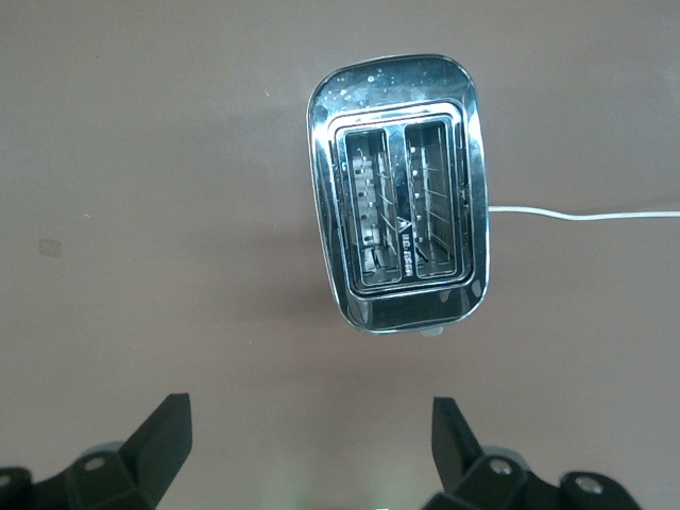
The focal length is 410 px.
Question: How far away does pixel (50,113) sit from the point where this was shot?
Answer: Its depth is about 52.1 centimetres.

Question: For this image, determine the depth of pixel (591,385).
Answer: Roughly 61.5 centimetres.

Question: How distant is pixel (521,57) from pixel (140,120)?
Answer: Just about 49.0 centimetres.

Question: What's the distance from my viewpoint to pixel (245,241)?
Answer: Approximately 56.1 centimetres.

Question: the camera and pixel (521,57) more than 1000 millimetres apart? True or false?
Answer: false

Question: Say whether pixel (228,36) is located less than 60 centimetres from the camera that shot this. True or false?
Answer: true

